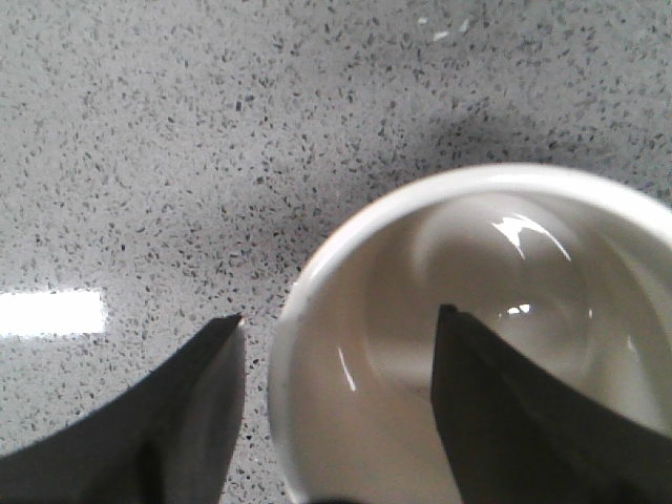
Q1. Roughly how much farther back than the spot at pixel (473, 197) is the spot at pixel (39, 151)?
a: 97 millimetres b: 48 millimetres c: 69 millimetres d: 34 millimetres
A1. d

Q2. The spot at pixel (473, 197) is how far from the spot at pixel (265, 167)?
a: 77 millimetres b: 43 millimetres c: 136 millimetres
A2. a

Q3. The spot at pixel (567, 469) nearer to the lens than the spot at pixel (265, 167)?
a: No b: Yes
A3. b

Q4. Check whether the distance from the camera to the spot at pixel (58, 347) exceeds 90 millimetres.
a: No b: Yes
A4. b

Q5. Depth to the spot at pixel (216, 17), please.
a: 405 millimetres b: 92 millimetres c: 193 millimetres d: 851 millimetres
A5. c

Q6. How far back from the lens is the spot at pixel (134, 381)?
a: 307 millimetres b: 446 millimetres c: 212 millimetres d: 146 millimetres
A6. c

